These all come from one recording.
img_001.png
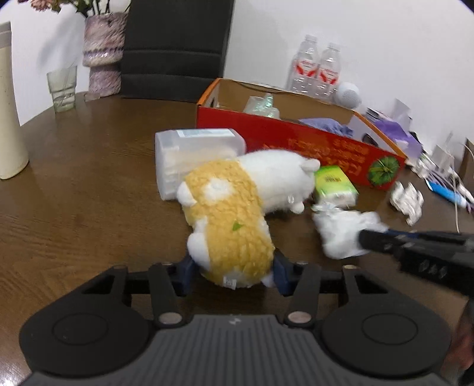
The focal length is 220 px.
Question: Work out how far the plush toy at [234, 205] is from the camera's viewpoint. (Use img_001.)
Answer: about 136 mm

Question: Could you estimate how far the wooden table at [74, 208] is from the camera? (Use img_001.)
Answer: about 185 mm

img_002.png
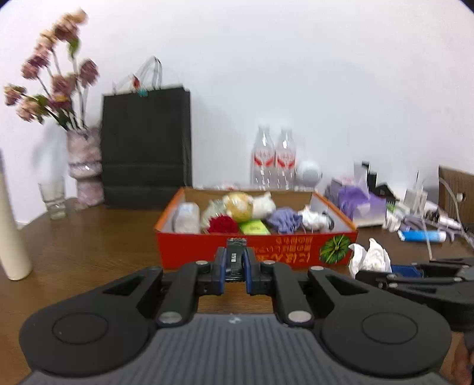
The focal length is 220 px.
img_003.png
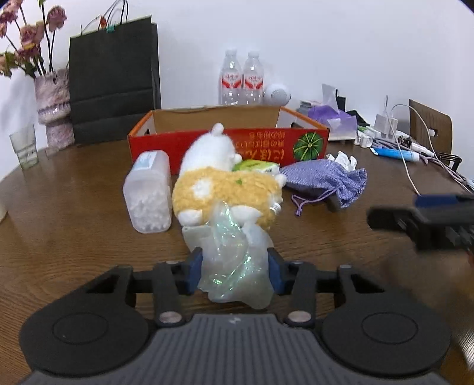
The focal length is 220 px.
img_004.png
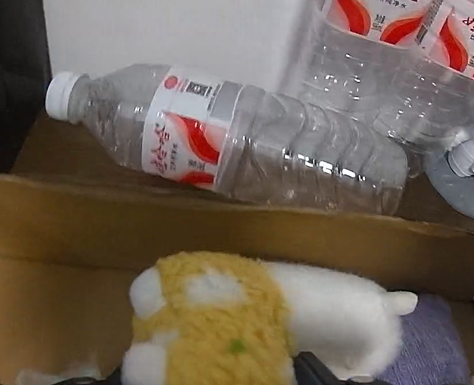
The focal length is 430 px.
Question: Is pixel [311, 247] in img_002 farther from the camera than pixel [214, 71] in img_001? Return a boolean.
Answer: false

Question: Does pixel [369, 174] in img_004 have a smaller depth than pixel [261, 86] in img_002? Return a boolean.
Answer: true

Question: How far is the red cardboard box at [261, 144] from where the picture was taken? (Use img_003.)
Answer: about 335 mm

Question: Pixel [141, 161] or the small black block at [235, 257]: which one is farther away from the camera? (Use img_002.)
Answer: pixel [141, 161]

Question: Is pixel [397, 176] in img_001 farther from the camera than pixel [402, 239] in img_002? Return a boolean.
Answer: false

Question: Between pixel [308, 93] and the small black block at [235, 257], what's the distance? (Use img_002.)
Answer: about 629 mm

